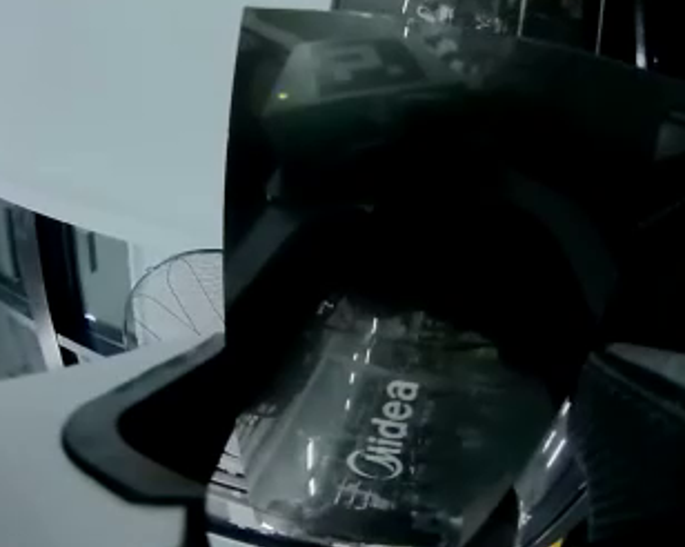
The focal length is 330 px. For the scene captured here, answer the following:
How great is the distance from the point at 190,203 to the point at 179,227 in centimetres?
9.3

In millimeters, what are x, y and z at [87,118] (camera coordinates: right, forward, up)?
(-860, 910, 444)

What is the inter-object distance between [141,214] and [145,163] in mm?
165

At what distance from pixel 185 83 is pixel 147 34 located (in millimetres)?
222

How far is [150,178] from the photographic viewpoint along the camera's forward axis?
92.7 cm

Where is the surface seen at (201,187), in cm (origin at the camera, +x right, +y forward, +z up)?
(-40.0, 89.8, 22.2)

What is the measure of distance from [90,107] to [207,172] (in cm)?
51.9

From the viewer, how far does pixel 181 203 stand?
3.055ft

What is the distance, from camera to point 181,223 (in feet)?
3.147

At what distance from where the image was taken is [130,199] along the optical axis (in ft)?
3.198

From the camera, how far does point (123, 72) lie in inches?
32.40

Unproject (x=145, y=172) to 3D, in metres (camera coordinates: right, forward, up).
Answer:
(-0.598, 0.922, 0.271)

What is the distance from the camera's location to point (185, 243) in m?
0.981

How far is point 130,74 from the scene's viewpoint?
2.691 feet

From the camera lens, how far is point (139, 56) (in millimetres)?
793

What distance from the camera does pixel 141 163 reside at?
3.000ft
